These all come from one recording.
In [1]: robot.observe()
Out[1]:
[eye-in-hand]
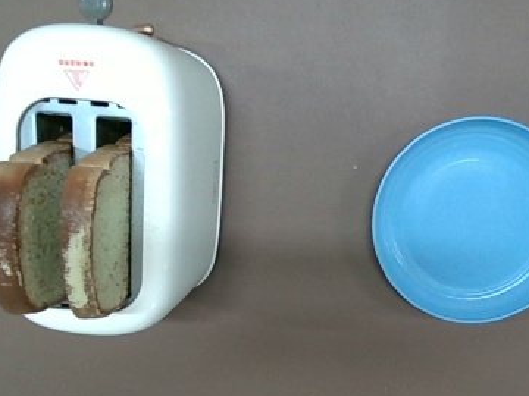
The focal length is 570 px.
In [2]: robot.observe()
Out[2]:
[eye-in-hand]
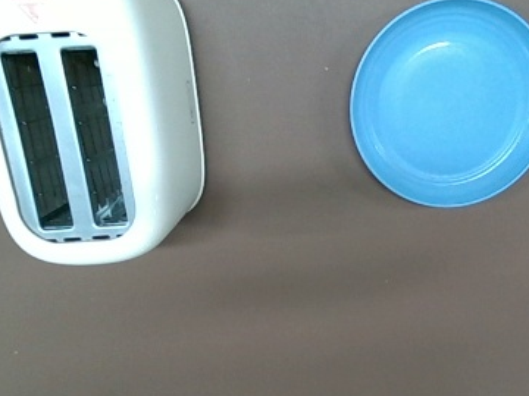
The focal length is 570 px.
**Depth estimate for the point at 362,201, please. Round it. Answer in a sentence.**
Measured from the camera, the point at 362,201 is 59 centimeters away.

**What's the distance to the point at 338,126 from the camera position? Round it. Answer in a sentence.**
The point at 338,126 lies at roughly 57 centimeters from the camera.

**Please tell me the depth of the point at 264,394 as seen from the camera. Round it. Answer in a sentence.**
The distance between the lens and the point at 264,394 is 66 centimeters.

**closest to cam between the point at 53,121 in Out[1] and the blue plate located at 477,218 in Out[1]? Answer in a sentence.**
The nearer to the camera, of the point at 53,121 in Out[1] and the blue plate located at 477,218 in Out[1], is the point at 53,121 in Out[1].

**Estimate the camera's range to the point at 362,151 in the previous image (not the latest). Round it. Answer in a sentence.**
The point at 362,151 in the previous image (not the latest) appears at a camera distance of 55 centimeters.

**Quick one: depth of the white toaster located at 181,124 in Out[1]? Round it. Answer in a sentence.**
The white toaster located at 181,124 in Out[1] sits 42 centimeters from the camera.

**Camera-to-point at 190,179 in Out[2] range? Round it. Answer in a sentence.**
The distance from the camera to the point at 190,179 in Out[2] is 52 centimeters.

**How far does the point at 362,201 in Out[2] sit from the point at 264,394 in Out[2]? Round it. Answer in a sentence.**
The estimated distance from the point at 362,201 in Out[2] to the point at 264,394 in Out[2] is 26 centimeters.

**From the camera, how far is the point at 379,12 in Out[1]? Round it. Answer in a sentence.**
From the lens, the point at 379,12 in Out[1] is about 53 centimeters away.

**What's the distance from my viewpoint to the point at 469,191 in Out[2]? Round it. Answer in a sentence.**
The distance between the camera and the point at 469,191 in Out[2] comes out to 56 centimeters.

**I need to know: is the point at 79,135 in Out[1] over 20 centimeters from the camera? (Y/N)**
Y.

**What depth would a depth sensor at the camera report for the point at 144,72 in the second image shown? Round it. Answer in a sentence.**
Looking through the camera, the point at 144,72 in the second image shown is about 43 centimeters away.

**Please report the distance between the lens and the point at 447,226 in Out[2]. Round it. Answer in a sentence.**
The distance from the camera to the point at 447,226 in Out[2] is 59 centimeters.

